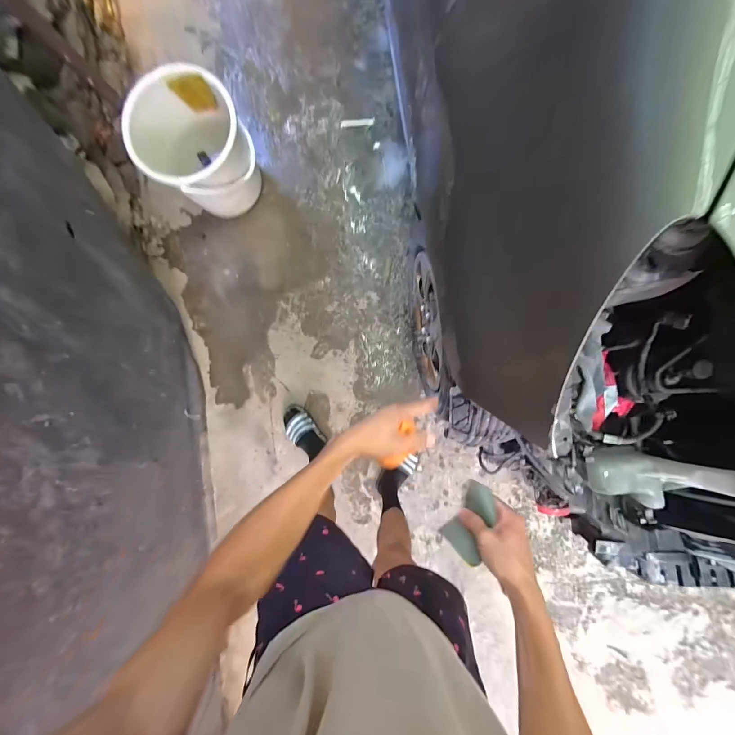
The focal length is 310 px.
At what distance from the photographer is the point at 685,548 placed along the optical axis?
53.6 centimetres

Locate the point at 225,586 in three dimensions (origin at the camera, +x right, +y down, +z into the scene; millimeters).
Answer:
(-143, 220, 312)

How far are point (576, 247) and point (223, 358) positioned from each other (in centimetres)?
120.0

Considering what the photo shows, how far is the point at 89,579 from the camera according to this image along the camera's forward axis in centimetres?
80.4

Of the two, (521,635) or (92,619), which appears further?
(92,619)

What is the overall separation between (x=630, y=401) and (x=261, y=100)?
1535 millimetres

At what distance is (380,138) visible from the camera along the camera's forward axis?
1.181 metres

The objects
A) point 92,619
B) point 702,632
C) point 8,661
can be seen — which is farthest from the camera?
point 702,632

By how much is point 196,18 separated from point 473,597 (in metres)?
2.437

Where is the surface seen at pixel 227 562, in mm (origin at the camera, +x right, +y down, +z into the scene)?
(-146, 204, 326)

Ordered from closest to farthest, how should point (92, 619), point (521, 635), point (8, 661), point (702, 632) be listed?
point (521, 635)
point (8, 661)
point (92, 619)
point (702, 632)

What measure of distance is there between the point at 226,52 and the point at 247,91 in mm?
179

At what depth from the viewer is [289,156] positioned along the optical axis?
3.922ft

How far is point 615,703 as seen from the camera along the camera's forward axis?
1162mm

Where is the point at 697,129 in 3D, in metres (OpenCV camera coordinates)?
(0.298, -0.215, 0.282)

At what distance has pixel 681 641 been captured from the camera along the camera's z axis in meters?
1.153

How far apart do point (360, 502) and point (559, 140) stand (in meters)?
1.174

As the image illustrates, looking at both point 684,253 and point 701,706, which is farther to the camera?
point 701,706

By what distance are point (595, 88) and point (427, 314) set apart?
0.553m

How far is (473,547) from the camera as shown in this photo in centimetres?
42.8

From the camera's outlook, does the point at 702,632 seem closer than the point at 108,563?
No

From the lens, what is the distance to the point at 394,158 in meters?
1.199

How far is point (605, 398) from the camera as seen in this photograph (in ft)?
1.833
